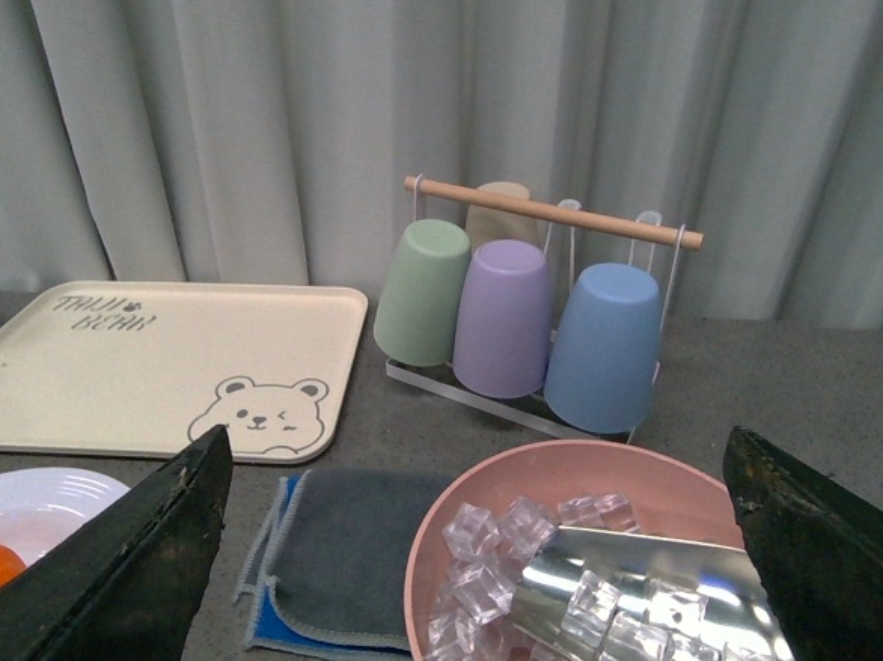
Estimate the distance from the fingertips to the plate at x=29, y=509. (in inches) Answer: It's 17.5 inches.
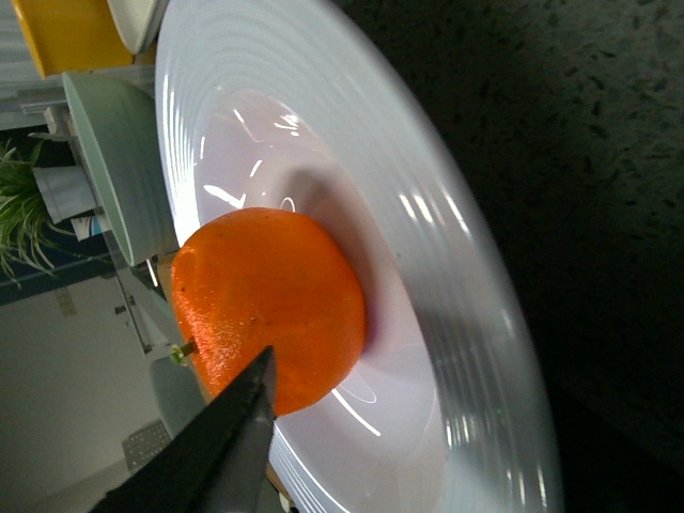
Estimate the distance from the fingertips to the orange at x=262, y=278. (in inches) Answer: It's 1.7 inches.
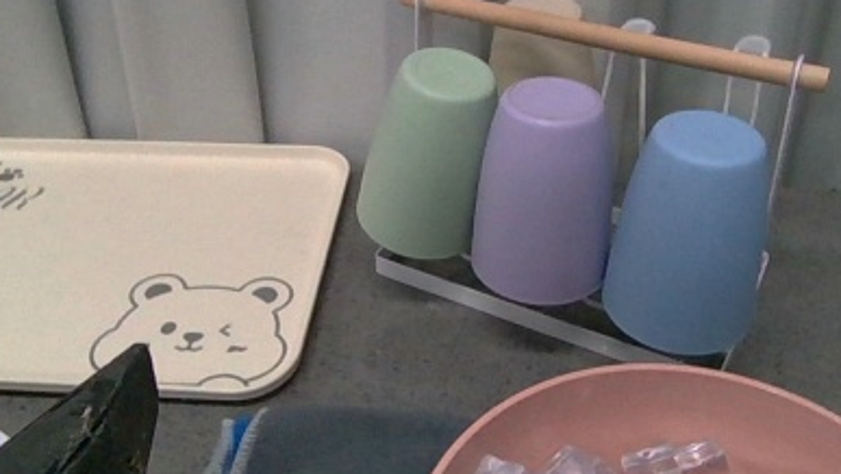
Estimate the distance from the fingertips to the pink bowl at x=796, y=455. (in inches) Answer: It's 11.8 inches.
